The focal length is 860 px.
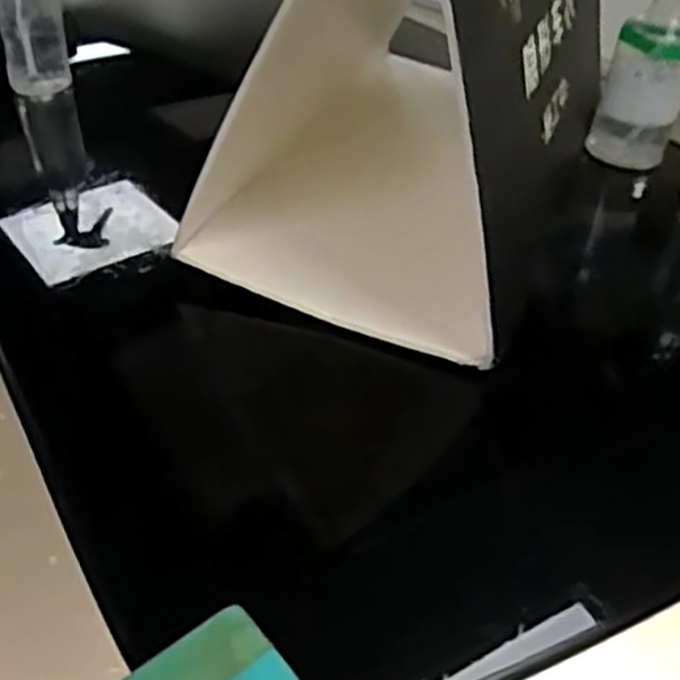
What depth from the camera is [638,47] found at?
40.03 inches

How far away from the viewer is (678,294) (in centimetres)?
105.1

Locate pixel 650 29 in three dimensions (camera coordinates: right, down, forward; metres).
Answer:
(0.344, -0.352, 1.000)

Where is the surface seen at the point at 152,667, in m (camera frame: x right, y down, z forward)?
(-0.114, 0.195, 0.523)

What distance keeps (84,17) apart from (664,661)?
1.498 m

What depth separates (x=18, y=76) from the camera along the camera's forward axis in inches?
47.14

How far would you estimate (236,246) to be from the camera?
82.7cm

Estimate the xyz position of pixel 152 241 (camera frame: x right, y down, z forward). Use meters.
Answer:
(-0.383, -0.202, 1.707)

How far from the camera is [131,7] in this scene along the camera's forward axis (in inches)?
65.52

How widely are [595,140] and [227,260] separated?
54.3 cm

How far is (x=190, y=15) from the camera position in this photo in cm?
178.5

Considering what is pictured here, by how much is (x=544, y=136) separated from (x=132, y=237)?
1.013 meters

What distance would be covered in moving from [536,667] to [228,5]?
1583 mm

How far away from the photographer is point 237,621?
55.2 centimetres

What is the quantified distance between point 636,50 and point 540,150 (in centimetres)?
25.7

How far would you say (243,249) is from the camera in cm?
82.9

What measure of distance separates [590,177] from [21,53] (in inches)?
31.18

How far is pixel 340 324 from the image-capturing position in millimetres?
769
